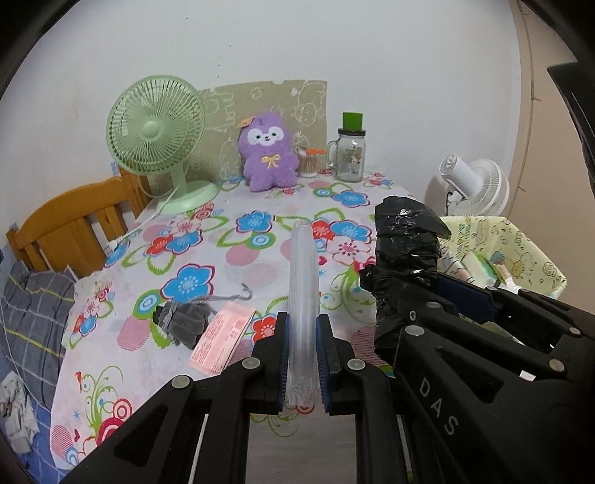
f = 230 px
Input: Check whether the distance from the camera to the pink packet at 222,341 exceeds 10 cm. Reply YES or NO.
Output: YES
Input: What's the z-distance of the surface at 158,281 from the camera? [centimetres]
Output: About 29.9 cm from the camera.
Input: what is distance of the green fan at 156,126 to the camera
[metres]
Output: Approximately 0.310 m.
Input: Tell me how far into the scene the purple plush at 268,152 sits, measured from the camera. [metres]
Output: The camera is 0.501 m from the purple plush at 268,152.
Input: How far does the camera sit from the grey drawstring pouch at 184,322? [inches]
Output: About 8.4 in.
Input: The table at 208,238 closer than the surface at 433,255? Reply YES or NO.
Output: NO
